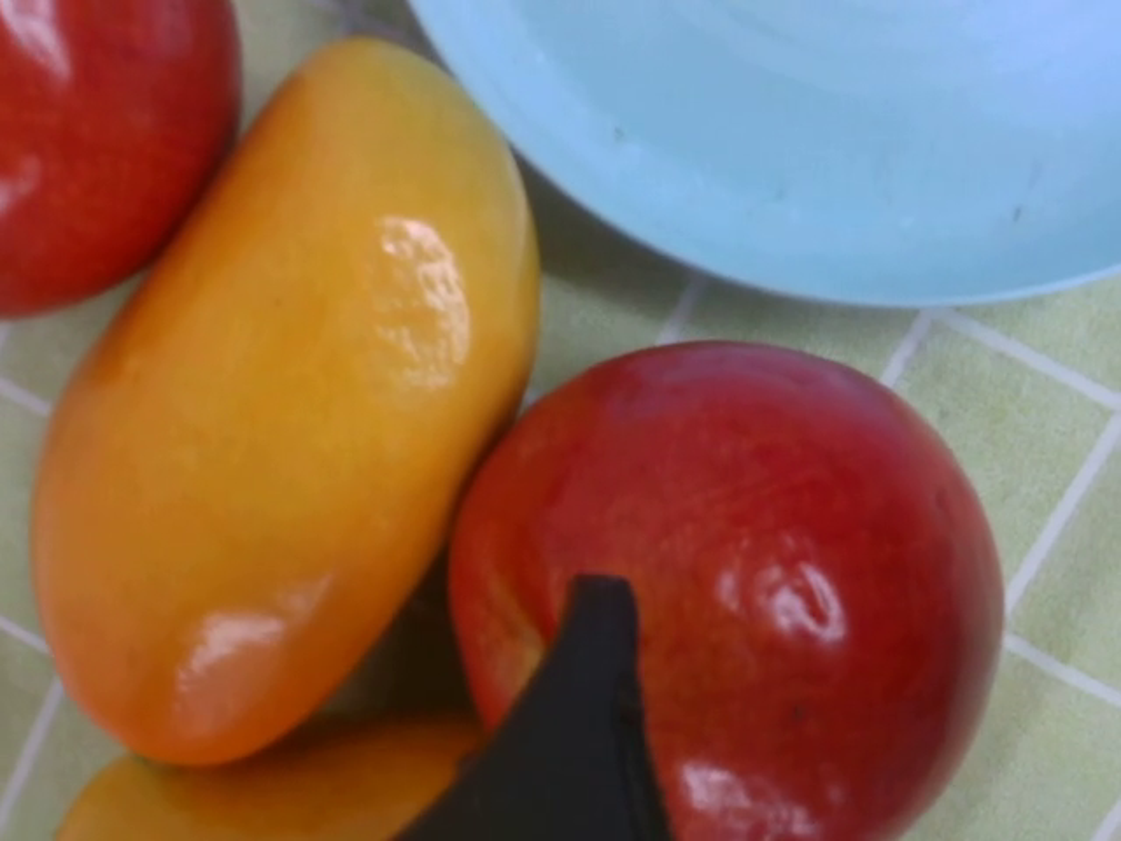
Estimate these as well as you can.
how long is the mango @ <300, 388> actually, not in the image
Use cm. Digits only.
11.3

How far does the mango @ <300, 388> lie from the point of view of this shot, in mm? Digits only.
155

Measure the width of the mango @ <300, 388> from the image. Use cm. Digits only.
6.1

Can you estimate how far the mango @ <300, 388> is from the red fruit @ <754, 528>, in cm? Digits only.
6.9

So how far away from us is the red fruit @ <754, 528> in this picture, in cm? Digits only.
13.0

